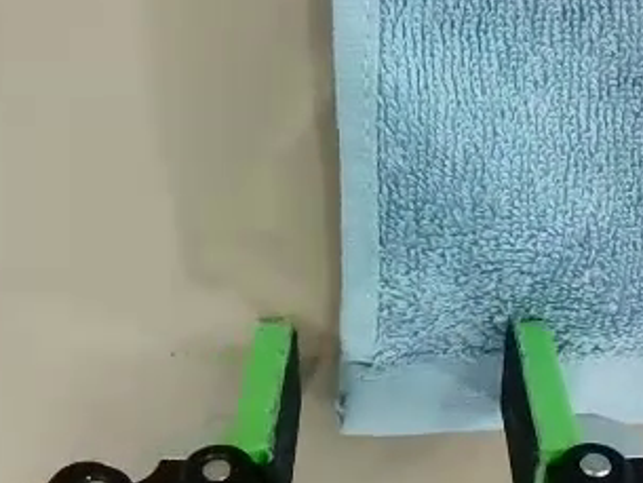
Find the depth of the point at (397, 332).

151 mm

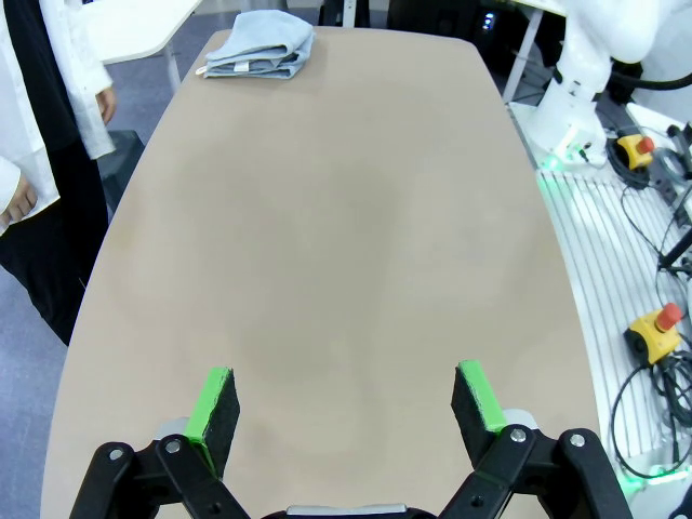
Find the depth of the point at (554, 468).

83 mm

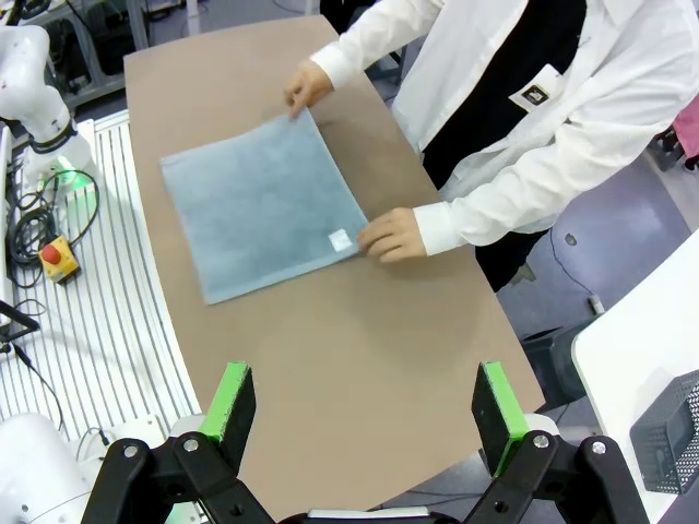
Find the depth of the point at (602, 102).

461 mm

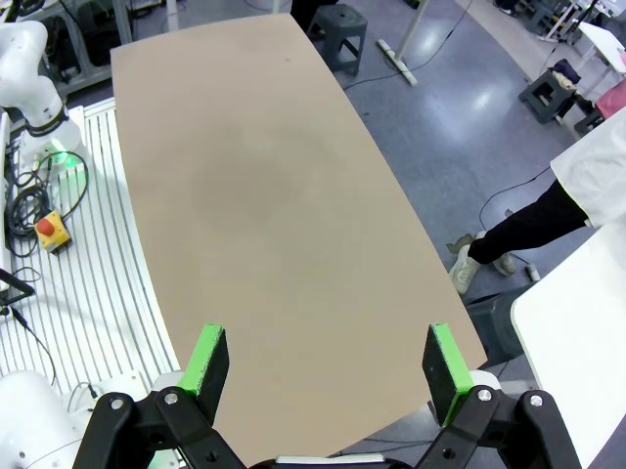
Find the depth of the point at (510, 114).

2460 mm

